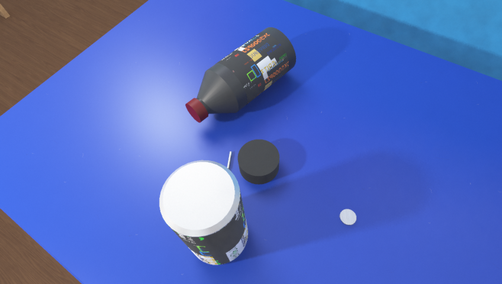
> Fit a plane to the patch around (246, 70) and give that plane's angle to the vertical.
59 deg
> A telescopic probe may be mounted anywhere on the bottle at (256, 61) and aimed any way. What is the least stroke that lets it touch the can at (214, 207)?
0.105m
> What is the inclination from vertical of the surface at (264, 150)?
90 deg
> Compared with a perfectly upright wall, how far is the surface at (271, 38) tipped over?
85 deg
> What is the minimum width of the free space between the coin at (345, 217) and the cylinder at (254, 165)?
0.087m
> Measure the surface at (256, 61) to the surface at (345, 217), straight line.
0.219m
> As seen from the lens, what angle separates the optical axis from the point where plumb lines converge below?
31 deg
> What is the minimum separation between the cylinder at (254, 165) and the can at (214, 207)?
0.039m
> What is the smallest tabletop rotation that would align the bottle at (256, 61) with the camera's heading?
50 deg
